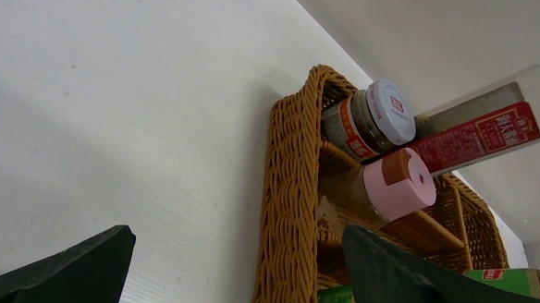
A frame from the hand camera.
How much do the fingers need to go left or right to get in line with the jar at <380, 192>? No need to be exact.
102 mm to the right

By how much should the gripper move forward to bring its tips level with the jar at <380, 192>? No need to be exact.
~85 mm

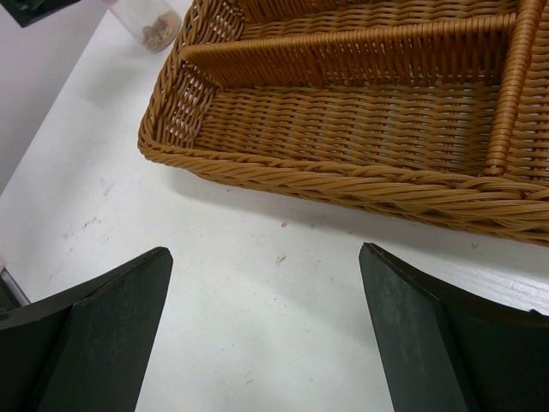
How much do the fingers need to go left or right to get in line with the brown wicker divided tray at <405, 107>? No need to be exact.
96 mm to the right

By how much should the gripper move forward to bring its tips level with the brown wicker divided tray at <405, 107>? No need to be exact.
~123 mm

